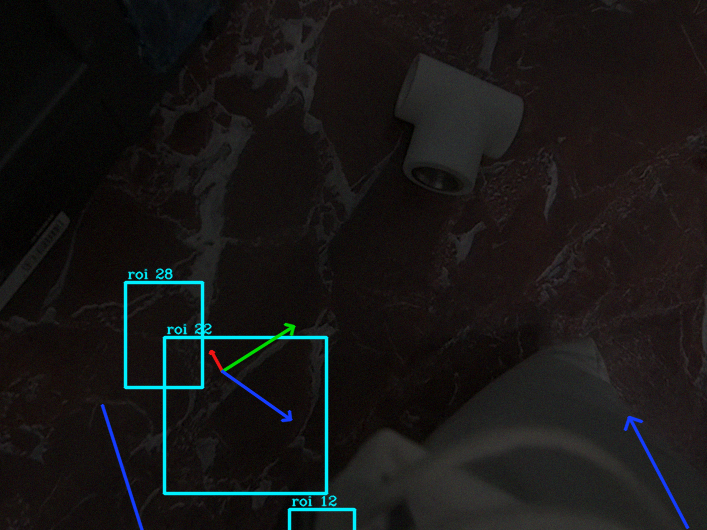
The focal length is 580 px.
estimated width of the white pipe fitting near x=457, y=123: 62 millimeters
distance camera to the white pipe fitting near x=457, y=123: 295 millimeters
